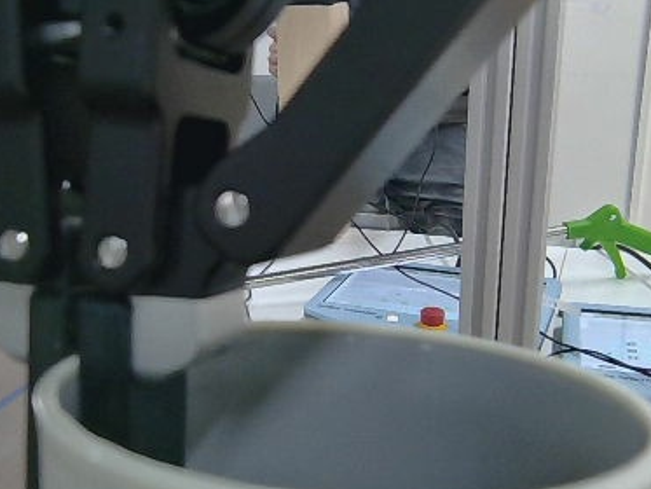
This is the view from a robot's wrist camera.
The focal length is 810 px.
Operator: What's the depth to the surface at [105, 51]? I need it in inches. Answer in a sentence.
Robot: The surface at [105, 51] has a depth from the camera of 4.5 in.
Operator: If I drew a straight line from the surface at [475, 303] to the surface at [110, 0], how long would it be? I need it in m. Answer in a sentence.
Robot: The real-world distance between the surface at [475, 303] and the surface at [110, 0] is approximately 0.579 m.
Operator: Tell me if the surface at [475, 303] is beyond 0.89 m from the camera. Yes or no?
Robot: No
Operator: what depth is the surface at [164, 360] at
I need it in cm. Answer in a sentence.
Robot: The surface at [164, 360] lies at roughly 13.0 cm from the camera.
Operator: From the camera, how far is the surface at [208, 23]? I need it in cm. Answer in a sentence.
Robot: The depth of the surface at [208, 23] is 11.8 cm.
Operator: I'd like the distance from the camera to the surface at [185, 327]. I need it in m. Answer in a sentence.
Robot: In camera coordinates, the surface at [185, 327] has a depth of 0.128 m.
